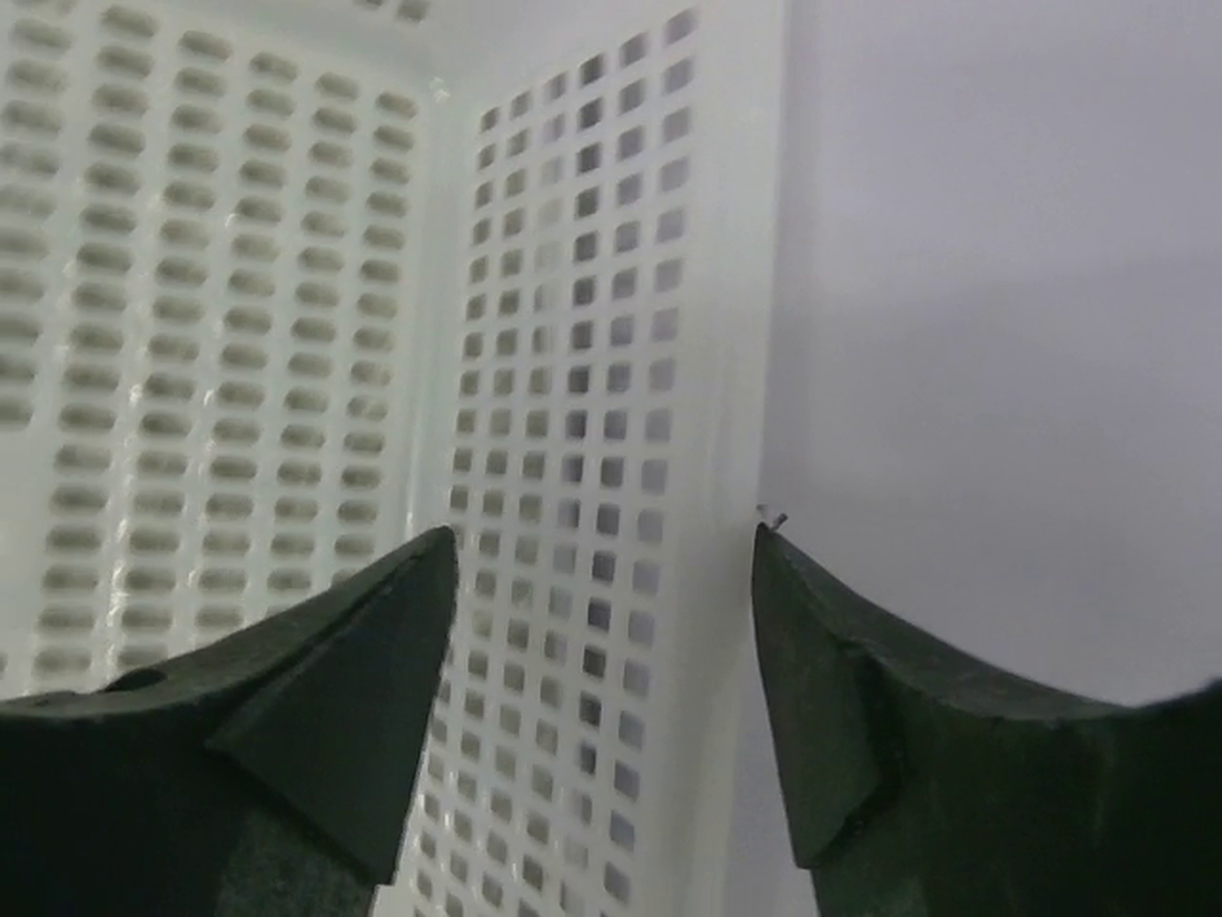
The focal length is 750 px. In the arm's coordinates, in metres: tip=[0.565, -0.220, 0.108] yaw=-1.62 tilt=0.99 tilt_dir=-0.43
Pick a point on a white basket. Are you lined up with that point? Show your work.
White basket: at (573, 478)
Going straight down, the gripper lands at: (546, 536)
Gap right in the picture ≈ 0.005 m
Gap up in the picture ≈ 0.013 m
Picture right, in the arm's axes = (cos(yaw), sin(yaw)) = (cos(-1.62), sin(-1.62)) = (-0.049, -0.999)
Picture up, in the arm's axes = (-sin(yaw), cos(yaw)) = (0.999, -0.049)
Move = gap right · picture right + gap up · picture up = 0.005 · (-0.049, -0.999) + 0.013 · (0.999, -0.049) = (0.013, -0.006) m
New position = tip + move = (0.565, -0.220) + (0.013, -0.006) = (0.578, -0.226) m
Length of the move = √(0.013² + (-0.006)²) = 0.014 m
Lined up (within 0.02 m)? 0.014 < 0.02, so yes
